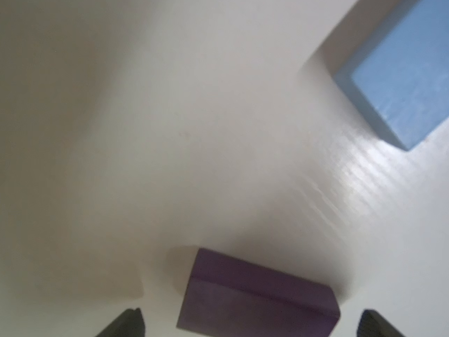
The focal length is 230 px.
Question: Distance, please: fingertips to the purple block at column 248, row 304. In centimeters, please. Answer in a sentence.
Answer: The separation between the fingertips and the purple block at column 248, row 304 measures 1.1 centimetres.

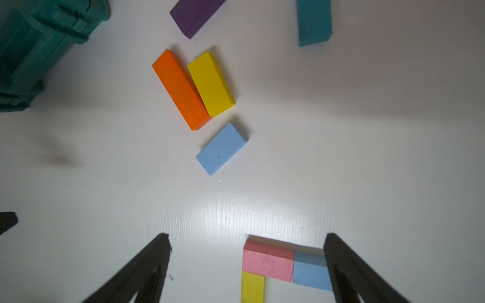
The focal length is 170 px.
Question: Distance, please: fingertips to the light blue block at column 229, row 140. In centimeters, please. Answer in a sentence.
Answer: The separation between the fingertips and the light blue block at column 229, row 140 measures 11.8 centimetres.

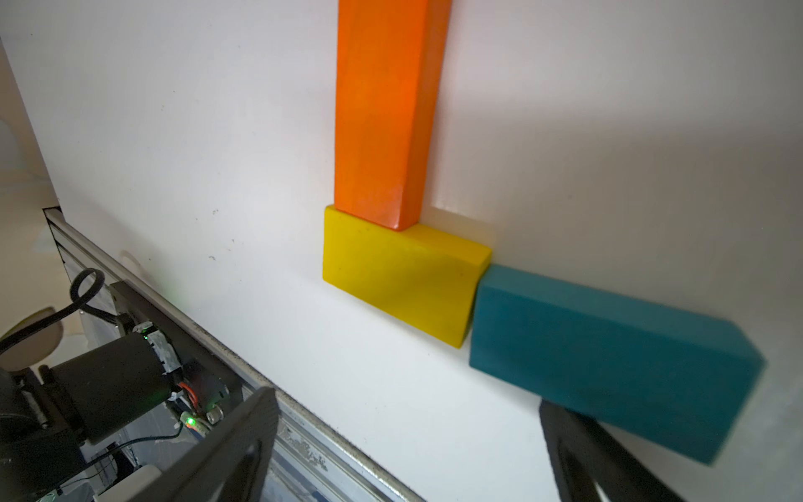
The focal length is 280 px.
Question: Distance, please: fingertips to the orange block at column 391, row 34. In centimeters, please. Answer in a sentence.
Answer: The separation between the fingertips and the orange block at column 391, row 34 measures 10.6 centimetres.

